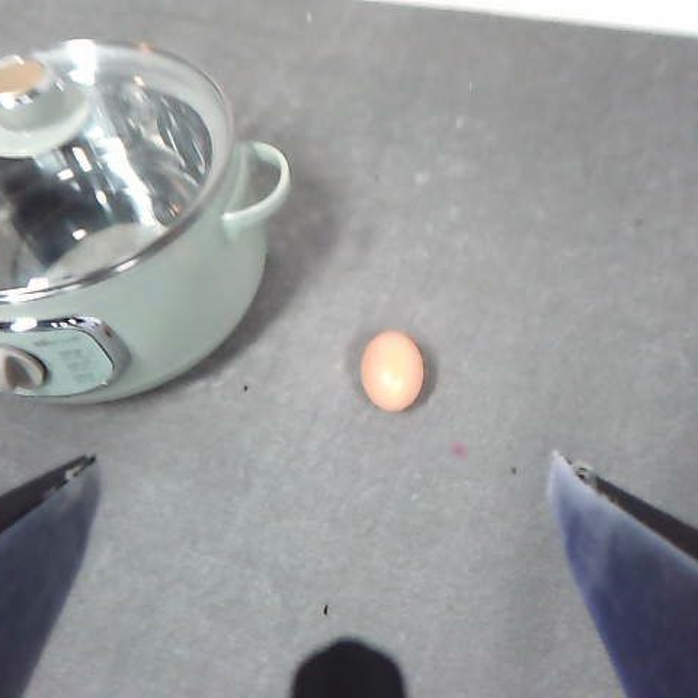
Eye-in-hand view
Question: Am I, at my fingertips, closer than 24 cm to the egg? Write 1 for yes and 0 for no.
Answer: 0

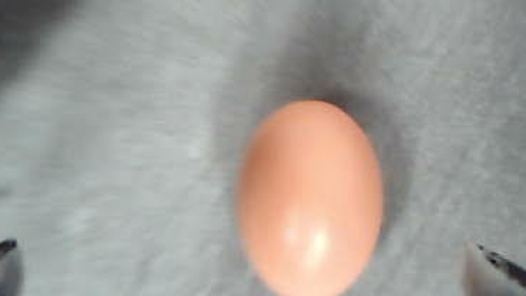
Question: Am I, at my fingertips, closer than 3.1 cm to the egg? Write 1 for yes and 0 for no.
Answer: 0

